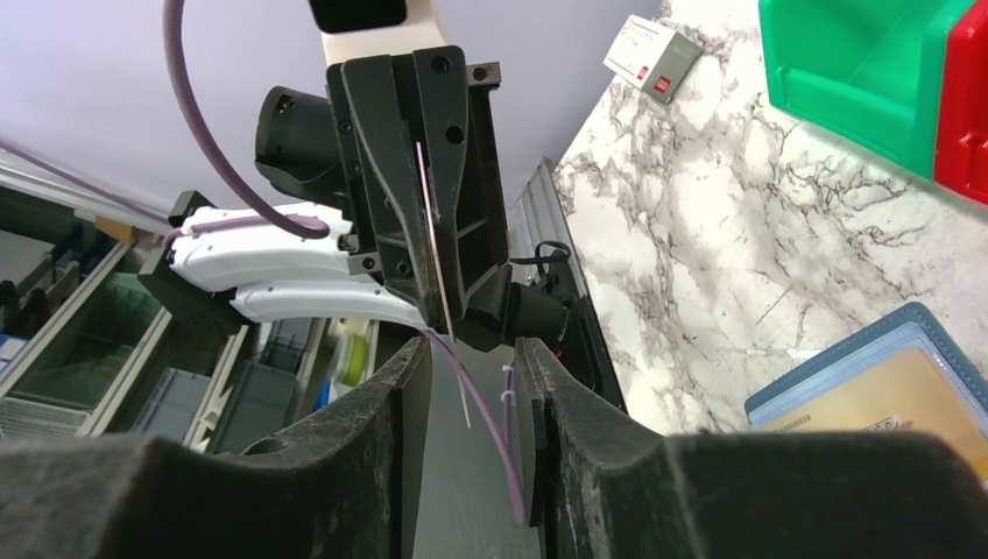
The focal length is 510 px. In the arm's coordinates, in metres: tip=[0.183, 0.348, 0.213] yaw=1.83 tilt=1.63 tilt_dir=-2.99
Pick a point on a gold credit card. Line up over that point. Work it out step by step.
Gold credit card: pixel (900, 396)
Spot straight below the gripper: (883, 484)
Offset right in the image ≈ 0.030 m
Offset up in the image ≈ 0.023 m
Image right, in the arm's axes = (cos(yaw), sin(yaw)) = (cos(1.83), sin(1.83)) = (-0.256, 0.967)
Image up, in the arm's axes = (-sin(yaw), cos(yaw)) = (-0.967, -0.256)
Move = offset right · image right + offset up · image up = 0.030 · (-0.256, 0.967) + 0.023 · (-0.967, -0.256) = (-0.030, 0.023) m
Goal = tip + move = (0.183, 0.348) + (-0.030, 0.023) = (0.153, 0.371) m
Distance to move = √((-0.030)² + 0.023²) = 0.038 m
Already lined up (within 0.02 m)? 0.038 ≥ 0.02, so no
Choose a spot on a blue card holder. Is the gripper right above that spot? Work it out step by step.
Blue card holder: pixel (907, 328)
Spot straight below the gripper: (883, 484)
Offset right in the image ≈ 0.048 m
Offset up in the image ≈ 0.048 m
Image right, in the arm's axes = (cos(yaw), sin(yaw)) = (cos(1.83), sin(1.83)) = (-0.256, 0.967)
Image up, in the arm's axes = (-sin(yaw), cos(yaw)) = (-0.967, -0.256)
Move = offset right · image right + offset up · image up = 0.048 · (-0.256, 0.967) + 0.048 · (-0.967, -0.256) = (-0.059, 0.034) m
Goal = tip + move = (0.183, 0.348) + (-0.059, 0.034) = (0.124, 0.382) m
Distance to move = √((-0.059)² + 0.034²) = 0.068 m
Lined up (within 0.02 m)? 0.068 ≥ 0.02, so no
